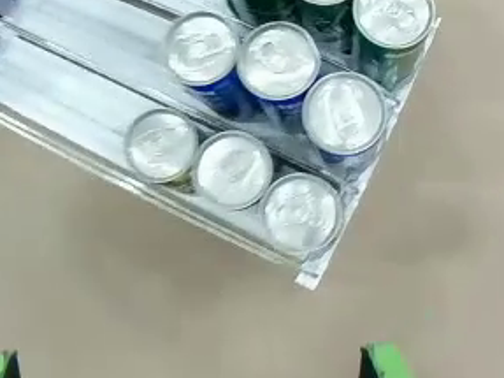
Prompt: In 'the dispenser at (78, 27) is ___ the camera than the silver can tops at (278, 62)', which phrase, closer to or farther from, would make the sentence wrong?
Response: closer to

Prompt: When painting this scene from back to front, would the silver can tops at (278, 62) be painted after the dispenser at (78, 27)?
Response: yes

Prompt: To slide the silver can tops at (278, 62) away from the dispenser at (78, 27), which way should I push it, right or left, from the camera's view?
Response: right

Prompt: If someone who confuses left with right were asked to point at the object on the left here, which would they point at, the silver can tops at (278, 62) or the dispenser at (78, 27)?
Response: the silver can tops

